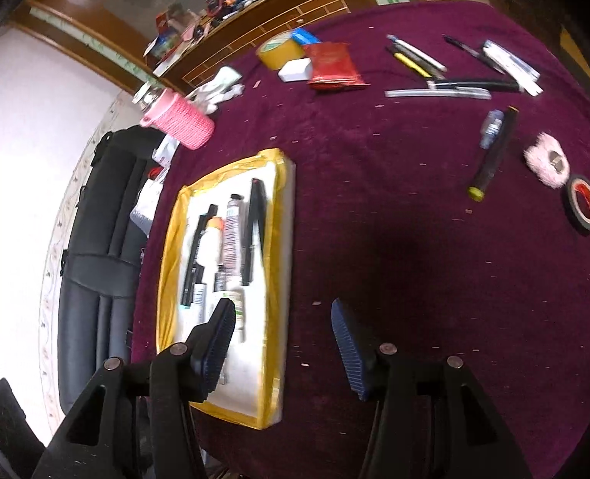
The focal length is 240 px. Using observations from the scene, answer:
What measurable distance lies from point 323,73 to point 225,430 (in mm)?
502

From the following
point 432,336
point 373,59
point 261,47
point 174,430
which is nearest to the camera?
point 174,430

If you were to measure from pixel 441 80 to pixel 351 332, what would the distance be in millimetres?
313

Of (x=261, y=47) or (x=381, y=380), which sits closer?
(x=381, y=380)

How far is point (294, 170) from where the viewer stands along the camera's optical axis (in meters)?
0.279

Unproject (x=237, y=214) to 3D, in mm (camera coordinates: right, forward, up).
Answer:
(-71, 288, 31)

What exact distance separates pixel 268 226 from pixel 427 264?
0.146 metres

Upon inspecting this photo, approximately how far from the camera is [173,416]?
4.3cm

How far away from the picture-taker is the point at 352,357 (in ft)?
0.262

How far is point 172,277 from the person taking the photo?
0.306 metres

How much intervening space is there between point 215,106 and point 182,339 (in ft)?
1.617

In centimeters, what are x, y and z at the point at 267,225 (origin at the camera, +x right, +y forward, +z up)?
(-2.6, 21.9, 1.3)

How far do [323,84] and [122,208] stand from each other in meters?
1.201

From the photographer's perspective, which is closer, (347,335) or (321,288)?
(347,335)

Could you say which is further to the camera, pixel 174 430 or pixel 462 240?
pixel 462 240

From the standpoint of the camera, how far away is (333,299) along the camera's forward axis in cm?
21.5

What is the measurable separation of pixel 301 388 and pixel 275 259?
0.426 ft

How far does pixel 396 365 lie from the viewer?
0.067m

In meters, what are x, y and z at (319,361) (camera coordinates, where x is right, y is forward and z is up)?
(0.024, 0.200, -0.114)

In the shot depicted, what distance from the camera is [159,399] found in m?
0.048

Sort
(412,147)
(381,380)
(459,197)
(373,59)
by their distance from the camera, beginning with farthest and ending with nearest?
1. (373,59)
2. (412,147)
3. (459,197)
4. (381,380)

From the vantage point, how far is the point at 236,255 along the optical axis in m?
0.277

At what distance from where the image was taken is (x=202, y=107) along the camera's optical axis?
0.458 meters
